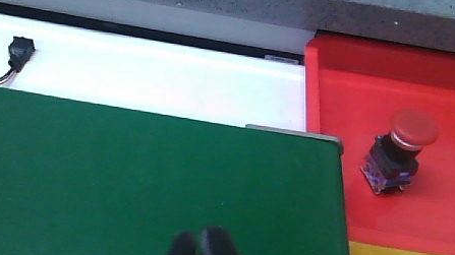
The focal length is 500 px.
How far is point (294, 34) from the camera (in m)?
0.53
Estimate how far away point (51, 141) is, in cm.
35.9
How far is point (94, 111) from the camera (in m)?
0.38
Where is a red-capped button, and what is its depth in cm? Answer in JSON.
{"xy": [414, 126], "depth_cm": 39.2}
